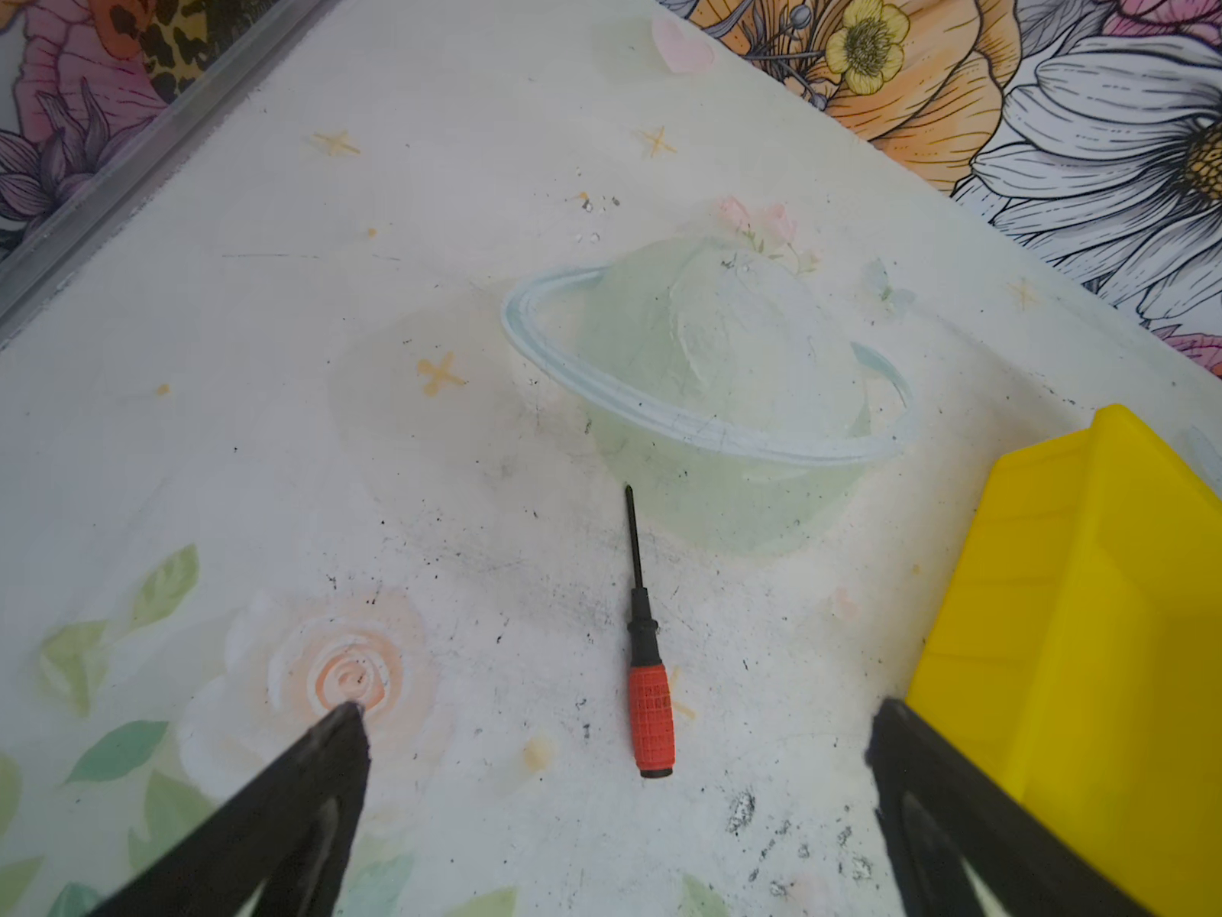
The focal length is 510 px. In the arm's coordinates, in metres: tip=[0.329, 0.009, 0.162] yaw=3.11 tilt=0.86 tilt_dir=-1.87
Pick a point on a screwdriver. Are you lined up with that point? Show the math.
Screwdriver: pixel (653, 737)
Where the gripper would land, going straight down: (521, 686)
Error right in the picture ~ 0.056 m
Error up in the picture ~ -0.019 m
Picture right, in the arm's axes = (cos(yaw), sin(yaw)) = (cos(3.11), sin(3.11)) = (-1.000, 0.032)
Picture up, in the arm's axes = (-sin(yaw), cos(yaw)) = (-0.032, -1.000)
Move = error right * picture right + error up * picture up = 0.056 * (-1.000, 0.032) + (-0.019) * (-0.032, -1.000) = (-0.055, 0.021) m
Goal = tip + move = (0.329, 0.009) + (-0.055, 0.021) = (0.274, 0.030) m
Distance to move = sqrt((-0.055)**2 + 0.021**2) = 0.059 m
Lined up (within 0.02 m)? 0.059 >= 0.02, so no
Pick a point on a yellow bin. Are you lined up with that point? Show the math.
Yellow bin: pixel (1122, 676)
Where the gripper would land, going straight down: (521, 686)
Error right in the picture ~ 0.390 m
Error up in the picture ~ -0.004 m
Picture right, in the arm's axes = (cos(yaw), sin(yaw)) = (cos(3.11), sin(3.11)) = (-1.000, 0.032)
Picture up, in the arm's axes = (-sin(yaw), cos(yaw)) = (-0.032, -1.000)
Move = error right * picture right + error up * picture up = 0.390 * (-1.000, 0.032) + (-0.004) * (-0.032, -1.000) = (-0.390, 0.016) m
Goal = tip + move = (0.329, 0.009) + (-0.390, 0.016) = (-0.061, 0.025) m
Distance to move = sqrt((-0.390)**2 + 0.016**2) = 0.390 m
Lined up (within 0.02 m)? 0.390 >= 0.02, so no
